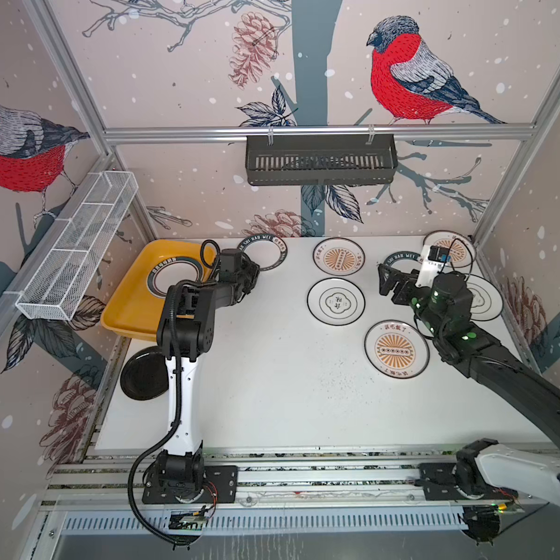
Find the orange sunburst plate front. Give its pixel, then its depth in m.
(396, 348), 0.951 m
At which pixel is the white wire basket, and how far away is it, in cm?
(62, 273), 73.5 cm
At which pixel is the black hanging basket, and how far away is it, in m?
(297, 163), 1.074 m
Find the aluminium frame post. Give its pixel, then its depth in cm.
(122, 164), 101.2 cm
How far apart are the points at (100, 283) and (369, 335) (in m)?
0.780
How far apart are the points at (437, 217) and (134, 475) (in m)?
1.146
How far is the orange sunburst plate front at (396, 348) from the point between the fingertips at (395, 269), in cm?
26.9
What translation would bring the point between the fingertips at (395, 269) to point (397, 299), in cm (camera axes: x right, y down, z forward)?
-2.2, 6.5, -8.7
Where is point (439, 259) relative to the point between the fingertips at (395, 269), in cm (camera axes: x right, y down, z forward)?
5.1, -1.9, -12.6
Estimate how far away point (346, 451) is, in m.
0.812
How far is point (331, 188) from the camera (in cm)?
111.6
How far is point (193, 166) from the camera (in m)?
1.048
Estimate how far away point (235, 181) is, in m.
1.093
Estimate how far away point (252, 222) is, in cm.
121.3
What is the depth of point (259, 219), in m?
1.209
